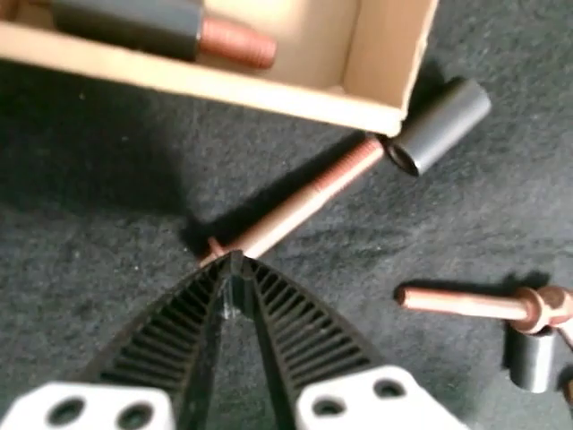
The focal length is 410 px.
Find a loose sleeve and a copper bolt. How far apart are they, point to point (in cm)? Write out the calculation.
Loose sleeve: at (440, 121), depth ~ 13.0 cm
Copper bolt: at (300, 202), depth ~ 12.9 cm
Difference in the image plane ~ 5.2 cm
Depth difference = 13.0 - 12.9 = 0.1 cm
Total distance = sqrt(difference in the image plane**2 + depth difference**2) = sqrt(5.2**2 + 0.1**2) = 5.2 cm
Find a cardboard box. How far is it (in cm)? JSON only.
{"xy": [376, 81], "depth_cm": 11.6}
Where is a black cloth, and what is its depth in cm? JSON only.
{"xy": [108, 179], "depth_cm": 12.1}
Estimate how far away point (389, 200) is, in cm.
14.2
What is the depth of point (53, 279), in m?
0.123
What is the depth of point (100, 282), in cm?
12.6
